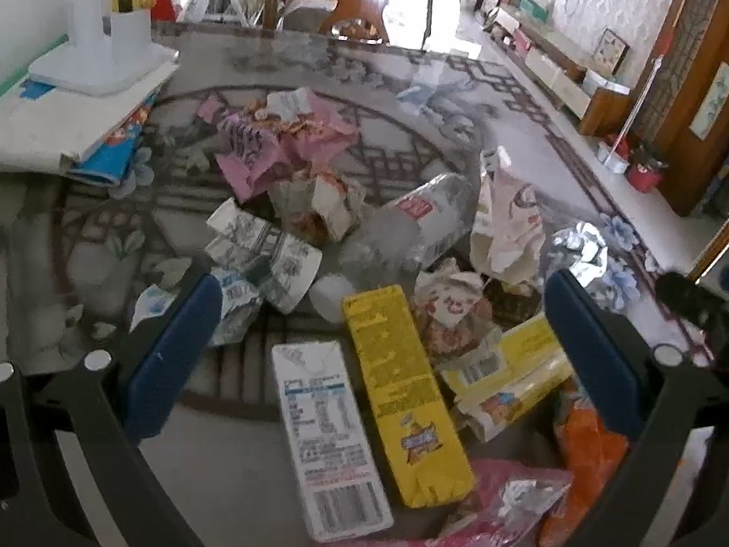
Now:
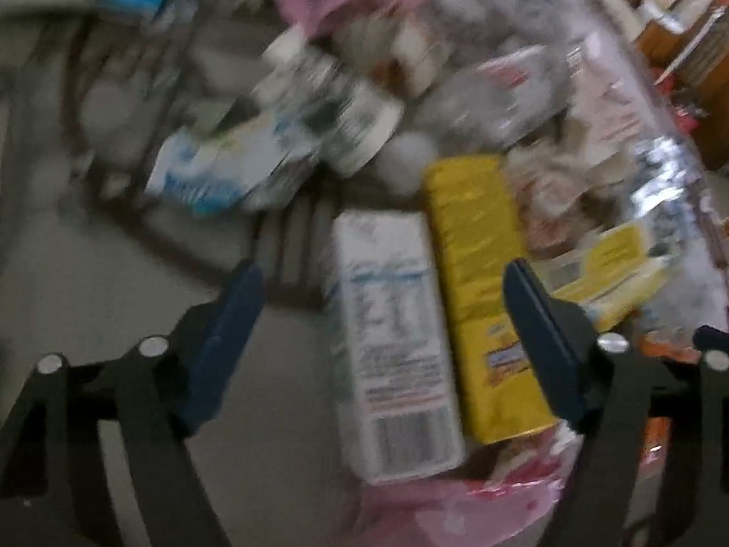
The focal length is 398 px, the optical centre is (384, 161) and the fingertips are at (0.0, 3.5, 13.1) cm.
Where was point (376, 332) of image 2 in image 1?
[308, 429]
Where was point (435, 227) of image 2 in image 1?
[354, 346]
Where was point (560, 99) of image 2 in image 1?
[470, 216]
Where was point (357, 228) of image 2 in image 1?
[288, 355]
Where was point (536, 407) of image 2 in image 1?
[450, 477]
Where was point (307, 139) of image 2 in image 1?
[250, 287]
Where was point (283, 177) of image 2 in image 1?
[235, 318]
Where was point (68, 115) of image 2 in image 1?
[58, 270]
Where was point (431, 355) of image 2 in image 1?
[354, 444]
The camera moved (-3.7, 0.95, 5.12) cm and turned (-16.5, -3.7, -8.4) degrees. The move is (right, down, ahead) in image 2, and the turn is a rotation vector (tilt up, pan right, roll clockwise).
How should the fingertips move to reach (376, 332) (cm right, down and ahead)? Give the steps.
Same point in image 1: (308, 429)
Lens distortion: too large to triangulate
Depth ≈ 13.8 cm
Right of the camera ≈ -0.3 cm
Down from the camera ≈ 6.3 cm
Offset = (right, down, depth) − fingertips = (-0.3, 6.3, 13.8) − (0.0, 3.5, 13.1) = (-0.3, 2.8, 0.7) cm
If I closed now, would that point be between the fingertips? no
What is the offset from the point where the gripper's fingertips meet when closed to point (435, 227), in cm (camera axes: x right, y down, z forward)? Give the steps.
Same point in image 1: (354, 346)
Lens distortion: too large to triangulate
Depth ≈ 17.9 cm
Right of the camera = (x − centre x) × depth ÷ focal length = (435 − 384) × 17.9 ÷ 398 = 2.3 cm
Down from the camera = (y − centre y) × depth ÷ focal length = (227 − 161) × 17.9 ÷ 398 = 3.0 cm
Offset = (right, down, depth) − fingertips = (2.3, 3.0, 17.9) − (0.0, 3.5, 13.1) = (2.3, -0.5, 4.8) cm
If I closed now, would that point be between the fingertips? no
